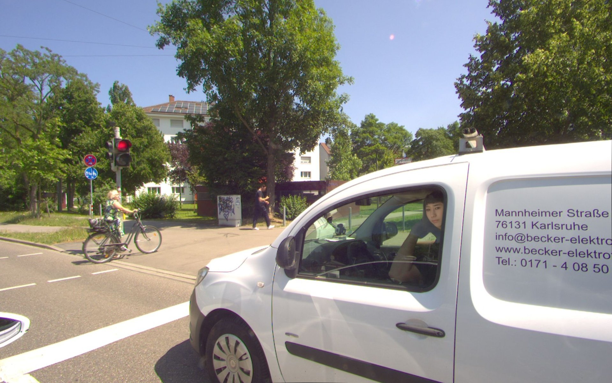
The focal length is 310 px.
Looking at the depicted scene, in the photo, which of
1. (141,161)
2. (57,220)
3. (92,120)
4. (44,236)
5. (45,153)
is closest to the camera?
(44,236)

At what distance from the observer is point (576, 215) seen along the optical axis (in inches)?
53.3

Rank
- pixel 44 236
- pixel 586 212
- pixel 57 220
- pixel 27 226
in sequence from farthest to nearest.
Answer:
pixel 57 220
pixel 27 226
pixel 44 236
pixel 586 212

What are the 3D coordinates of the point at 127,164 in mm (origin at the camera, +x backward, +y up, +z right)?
(-8593, 868, -4908)

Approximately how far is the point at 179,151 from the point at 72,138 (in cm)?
1038

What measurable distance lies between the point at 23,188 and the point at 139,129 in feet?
54.5

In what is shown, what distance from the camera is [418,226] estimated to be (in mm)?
1811

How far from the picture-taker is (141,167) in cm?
2820

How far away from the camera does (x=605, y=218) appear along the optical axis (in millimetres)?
1301

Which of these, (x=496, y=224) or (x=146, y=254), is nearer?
(x=496, y=224)

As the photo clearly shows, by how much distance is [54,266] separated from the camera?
7084mm

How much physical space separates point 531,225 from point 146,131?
32945 mm

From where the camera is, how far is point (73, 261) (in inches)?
300

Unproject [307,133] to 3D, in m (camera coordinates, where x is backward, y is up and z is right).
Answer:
(-14.71, 2.88, 0.06)

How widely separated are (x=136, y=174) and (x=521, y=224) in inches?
1269

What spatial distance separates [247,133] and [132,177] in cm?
1914

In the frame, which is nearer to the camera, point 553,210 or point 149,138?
point 553,210

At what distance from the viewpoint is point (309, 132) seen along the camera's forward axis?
48.7 feet

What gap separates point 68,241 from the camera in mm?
10322

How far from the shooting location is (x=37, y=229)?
14140 millimetres

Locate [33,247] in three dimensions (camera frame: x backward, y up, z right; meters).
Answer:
(-9.70, -1.49, -8.44)

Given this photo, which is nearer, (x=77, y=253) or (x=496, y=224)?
(x=496, y=224)

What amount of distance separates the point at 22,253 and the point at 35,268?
8.85 feet
